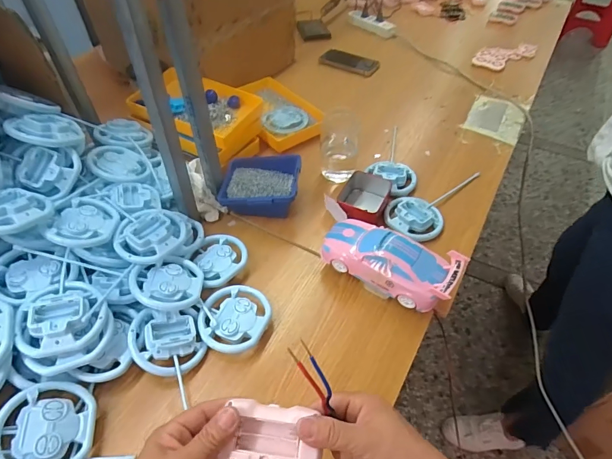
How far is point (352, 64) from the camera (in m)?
1.075
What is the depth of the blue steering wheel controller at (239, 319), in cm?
56.0
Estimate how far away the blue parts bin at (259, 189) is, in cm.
71.5
